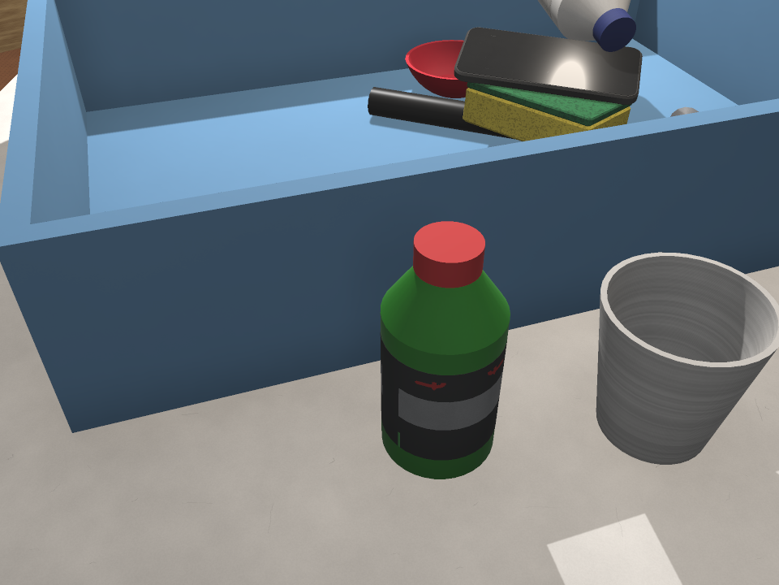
(1) When you look at this photo, can you tell me which of the two, the cup at (686, 322) or the phone at (549, 66), is positioned farther away from the camera that took it?
Solution: The phone
(2) does the camera sit more than 56 cm from the surface at (68, 267)
True or false?
Solution: False
(3) Need depth of the surface at (226, 80) from the camera.
Solution: 69.5 cm
(4) Check: the surface at (385, 361) nearer than 80 cm to camera? True or false?
Solution: True
(5) So how far is the bottle at (442, 355) from the phone at (549, 66)?
Solution: 34.8 cm
(6) What's the distance between the cup at (686, 322) and the surface at (150, 526)?
Solution: 28.6 cm
